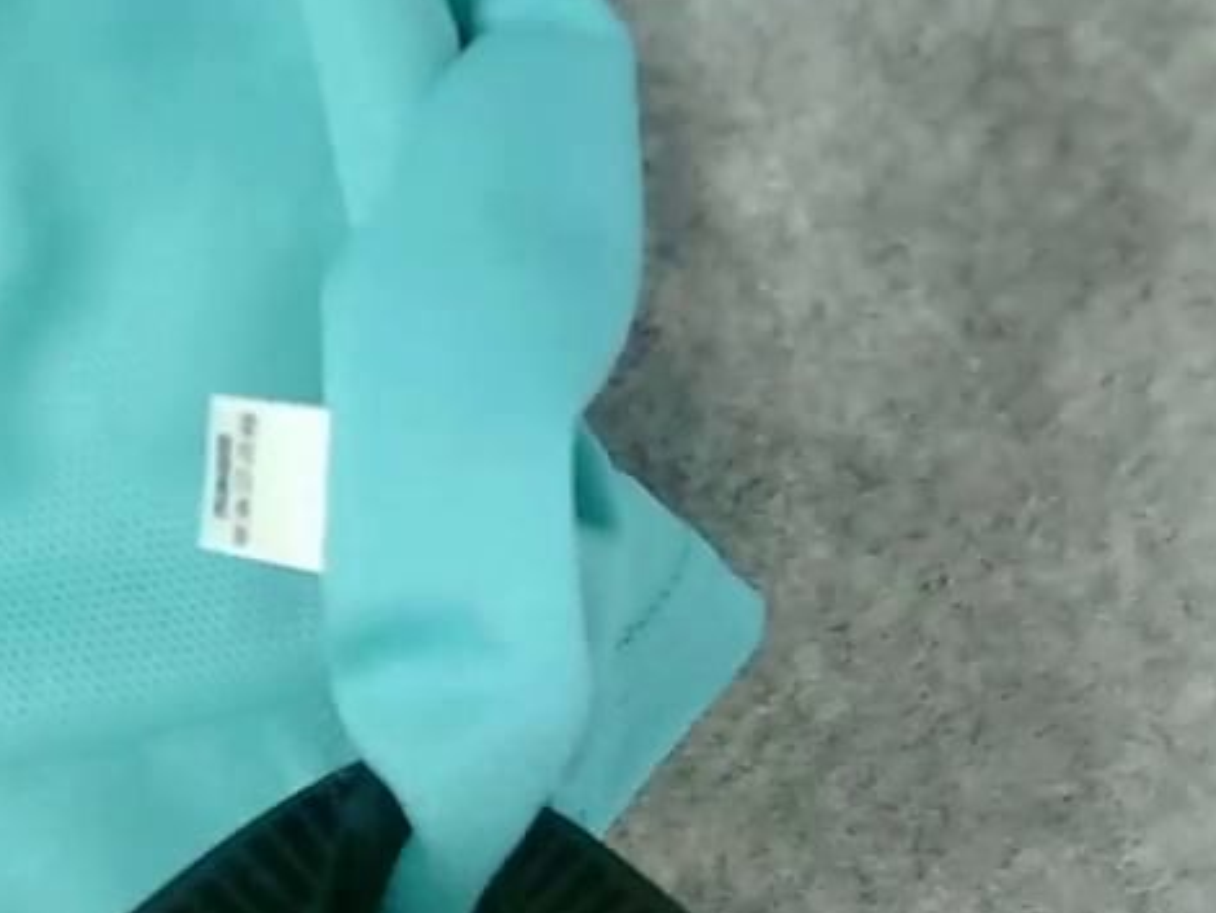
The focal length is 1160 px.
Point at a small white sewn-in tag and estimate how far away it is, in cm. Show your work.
Pixel: (267, 446)
Endpoints: (260, 558), (273, 401)
Apparent size = √((273 - 260)² + (558 - 401)²) = 158 px
Actual size ≈ 1.8 cm
Distance from the camera = focal length × actual size / apparent size = 1160 × 1.8 / 158 = 13.2 cm
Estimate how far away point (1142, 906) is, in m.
0.206
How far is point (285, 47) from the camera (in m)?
0.129
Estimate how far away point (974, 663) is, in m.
0.184
